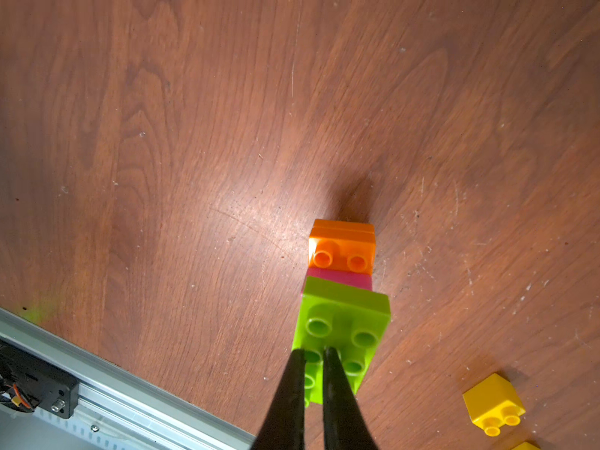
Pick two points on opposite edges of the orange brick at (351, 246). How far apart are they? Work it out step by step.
Real span: about 3.2 cm
Endpoints: (309, 243), (375, 249)
Span in the image = sqrt((375 - 309)^2 + (249 - 243)^2) = 66 px
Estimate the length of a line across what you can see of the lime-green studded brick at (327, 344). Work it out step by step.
Real span: about 3.1 cm
Endpoints: (294, 337), (373, 355)
Span in the image = sqrt((373 - 294)^2 + (355 - 337)^2) = 81 px
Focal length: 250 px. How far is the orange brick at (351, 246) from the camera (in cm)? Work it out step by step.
Depth = focal length * real span / span in the image = 250 * 3.2 / 66 = 12.1 cm
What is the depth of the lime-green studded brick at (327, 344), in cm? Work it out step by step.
Depth = focal length * real span / span in the image = 250 * 3.1 / 81 = 9.6 cm
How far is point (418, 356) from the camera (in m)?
0.190
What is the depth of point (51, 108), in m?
0.163
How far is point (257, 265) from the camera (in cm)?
18.3
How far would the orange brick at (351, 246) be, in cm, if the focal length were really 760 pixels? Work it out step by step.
Depth = focal length * real span / span in the image = 760 * 3.2 / 66 = 36.8 cm
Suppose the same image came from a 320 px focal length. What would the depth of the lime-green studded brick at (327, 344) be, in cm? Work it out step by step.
Depth = focal length * real span / span in the image = 320 * 3.1 / 81 = 12.2 cm
